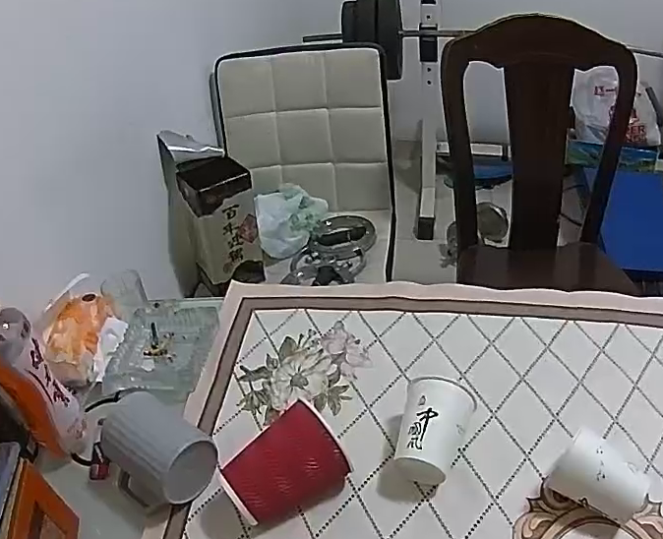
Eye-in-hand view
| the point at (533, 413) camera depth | 621 millimetres. |
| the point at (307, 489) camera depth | 539 millimetres. |
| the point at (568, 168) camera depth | 2071 millimetres. |
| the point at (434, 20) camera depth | 1984 millimetres. |
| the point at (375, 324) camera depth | 758 millimetres. |
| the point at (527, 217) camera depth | 1346 millimetres. |
